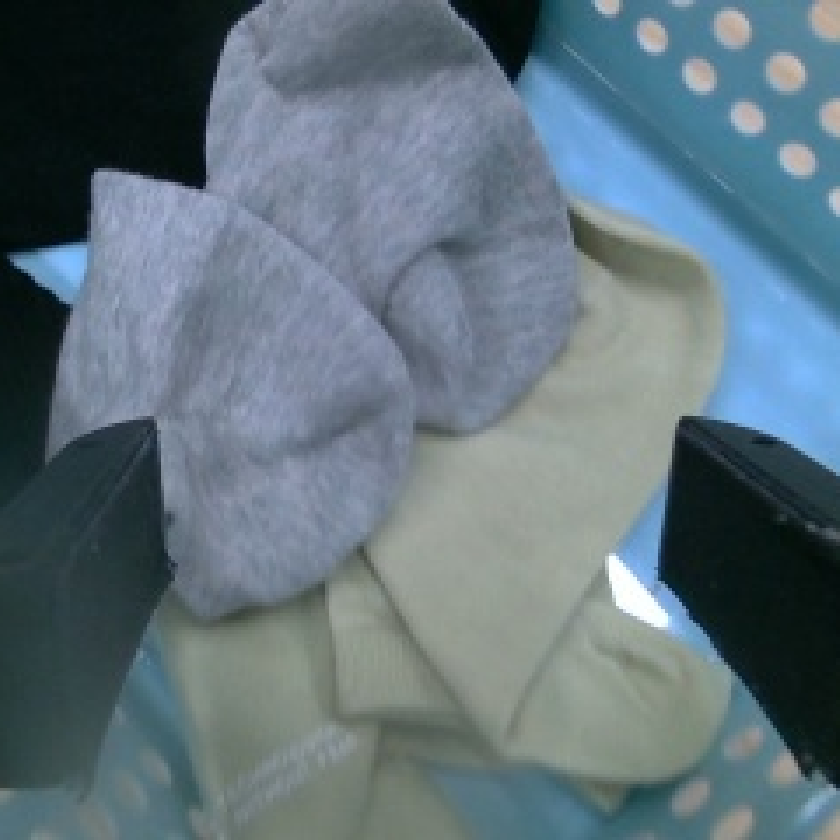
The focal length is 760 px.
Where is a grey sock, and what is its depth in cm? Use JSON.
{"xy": [376, 148], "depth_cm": 16.1}
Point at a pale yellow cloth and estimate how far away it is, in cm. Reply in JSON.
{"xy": [463, 656], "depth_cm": 15.2}
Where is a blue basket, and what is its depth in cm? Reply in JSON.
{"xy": [838, 138], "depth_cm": 16.2}
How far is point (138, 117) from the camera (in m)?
0.196
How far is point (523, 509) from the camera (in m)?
0.168
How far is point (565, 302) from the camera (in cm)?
17.9
